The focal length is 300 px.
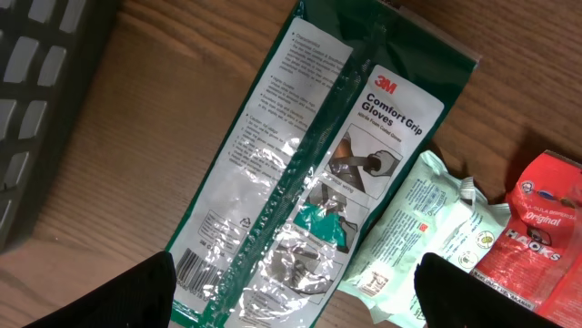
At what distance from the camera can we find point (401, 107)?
8.41 inches

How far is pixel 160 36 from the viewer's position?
228 mm

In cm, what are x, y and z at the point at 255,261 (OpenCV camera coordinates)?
(-3.0, 7.6, 23.1)

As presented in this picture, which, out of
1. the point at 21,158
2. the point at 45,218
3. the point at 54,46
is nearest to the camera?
the point at 54,46

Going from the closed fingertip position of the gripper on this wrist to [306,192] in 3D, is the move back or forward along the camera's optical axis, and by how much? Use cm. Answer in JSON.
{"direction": "forward", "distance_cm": 12.6}

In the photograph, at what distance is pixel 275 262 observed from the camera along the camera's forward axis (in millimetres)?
230

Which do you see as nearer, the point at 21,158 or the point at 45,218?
the point at 21,158

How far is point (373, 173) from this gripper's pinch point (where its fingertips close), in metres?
0.139

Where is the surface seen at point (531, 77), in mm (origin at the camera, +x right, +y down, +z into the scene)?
(180, -65, 221)

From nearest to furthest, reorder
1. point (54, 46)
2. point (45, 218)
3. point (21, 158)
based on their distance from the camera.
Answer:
point (54, 46) → point (21, 158) → point (45, 218)

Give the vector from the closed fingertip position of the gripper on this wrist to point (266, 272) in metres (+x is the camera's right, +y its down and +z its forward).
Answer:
(-0.020, 0.051, 0.136)

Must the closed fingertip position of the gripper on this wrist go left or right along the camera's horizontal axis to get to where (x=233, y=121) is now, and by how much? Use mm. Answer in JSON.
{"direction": "left", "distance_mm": 45}

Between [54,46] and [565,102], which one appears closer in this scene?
[54,46]

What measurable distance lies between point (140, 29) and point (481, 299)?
266 millimetres

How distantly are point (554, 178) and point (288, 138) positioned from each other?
0.626 ft

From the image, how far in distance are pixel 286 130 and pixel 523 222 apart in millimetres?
183

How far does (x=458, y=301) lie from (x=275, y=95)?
17.8 cm

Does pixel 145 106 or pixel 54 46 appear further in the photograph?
pixel 145 106

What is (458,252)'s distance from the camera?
21.4cm

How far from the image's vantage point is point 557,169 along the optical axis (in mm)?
205

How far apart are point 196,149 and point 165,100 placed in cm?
4.6

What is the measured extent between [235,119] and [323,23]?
0.317ft

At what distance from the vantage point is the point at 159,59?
0.230 meters

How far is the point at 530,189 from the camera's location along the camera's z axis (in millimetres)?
209

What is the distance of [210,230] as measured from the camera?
23.3 centimetres

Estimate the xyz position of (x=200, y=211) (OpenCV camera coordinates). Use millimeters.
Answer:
(-74, 38, 234)

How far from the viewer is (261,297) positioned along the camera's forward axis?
234mm
